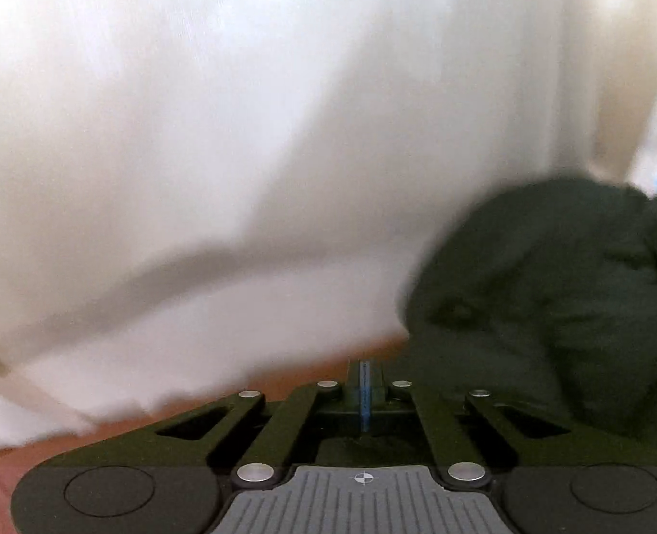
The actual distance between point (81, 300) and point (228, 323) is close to 10.8 cm.
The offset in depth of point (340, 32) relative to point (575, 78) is -5.1 cm.
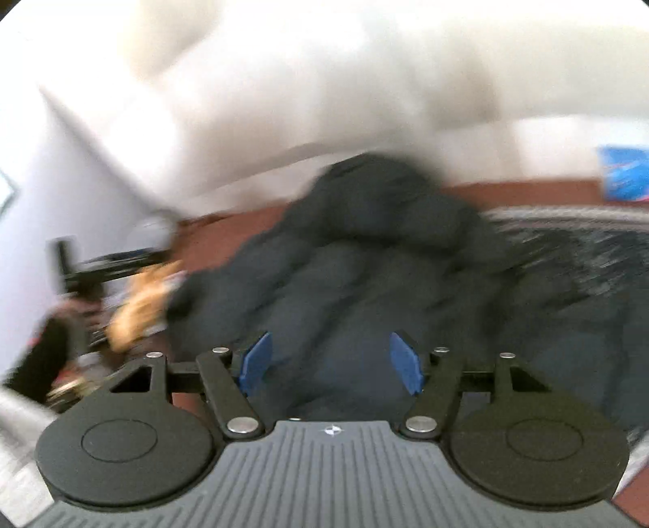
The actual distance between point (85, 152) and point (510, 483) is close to 120.5 cm.
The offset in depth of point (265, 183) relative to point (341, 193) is 26.6 cm.
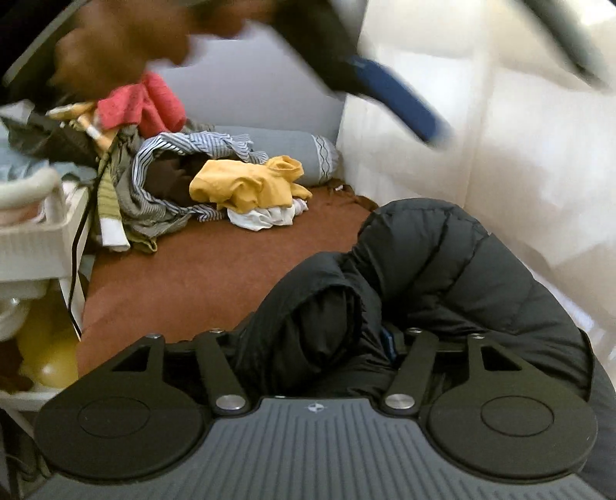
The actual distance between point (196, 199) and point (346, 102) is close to 59.1 cm.
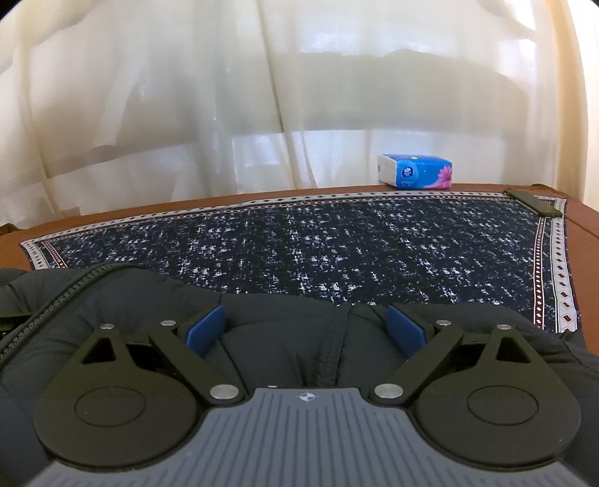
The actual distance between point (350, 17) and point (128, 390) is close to 56.7 cm.
